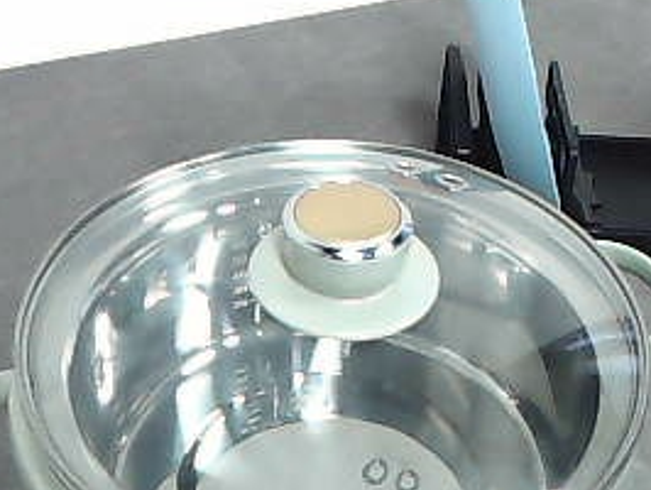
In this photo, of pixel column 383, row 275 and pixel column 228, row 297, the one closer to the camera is pixel column 383, row 275.
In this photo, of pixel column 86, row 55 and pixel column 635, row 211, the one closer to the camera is pixel column 635, row 211.
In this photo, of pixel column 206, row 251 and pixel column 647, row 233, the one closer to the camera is pixel column 206, row 251.
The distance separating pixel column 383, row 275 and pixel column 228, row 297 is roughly 0.143m.
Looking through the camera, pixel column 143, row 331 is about 0.484m away.
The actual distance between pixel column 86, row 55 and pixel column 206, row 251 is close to 0.401m.
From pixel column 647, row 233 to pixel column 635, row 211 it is 0.040m.
